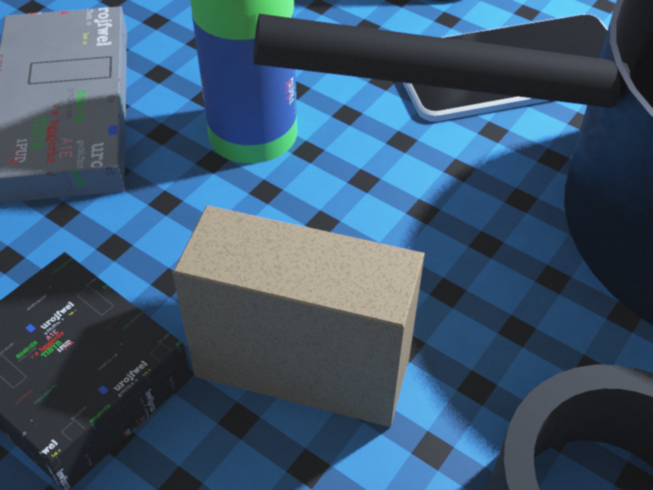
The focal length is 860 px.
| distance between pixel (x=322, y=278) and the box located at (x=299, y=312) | 1.7 centimeters |
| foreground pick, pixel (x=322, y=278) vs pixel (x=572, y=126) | pixel (x=322, y=278) |
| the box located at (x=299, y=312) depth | 35.6 centimeters |
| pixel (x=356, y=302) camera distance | 35.0 centimeters |
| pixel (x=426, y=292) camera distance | 45.9 centimeters |
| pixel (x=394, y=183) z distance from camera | 51.0 centimeters |
